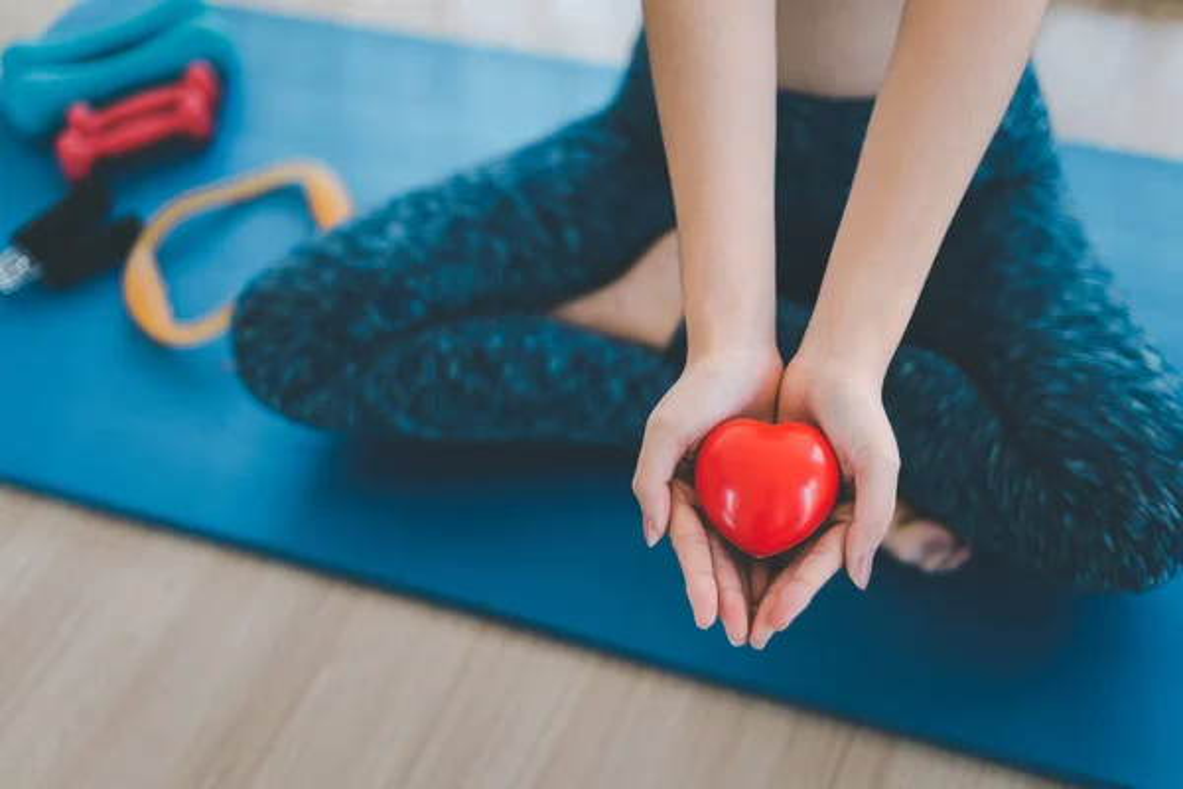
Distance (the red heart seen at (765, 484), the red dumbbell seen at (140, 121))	0.8m.
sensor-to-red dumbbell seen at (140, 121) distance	1.6m.
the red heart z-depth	1.1m.
